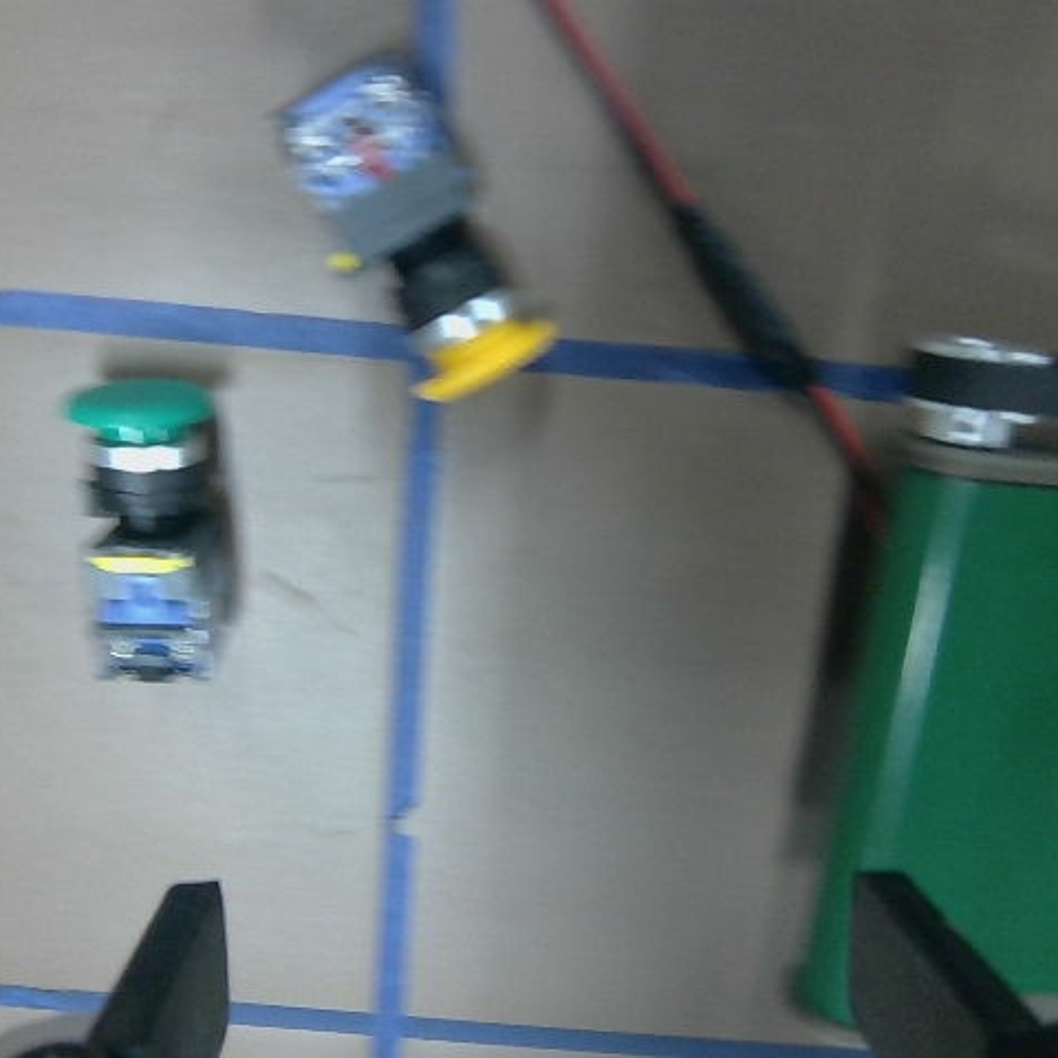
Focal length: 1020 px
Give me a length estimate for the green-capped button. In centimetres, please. 3.7 cm
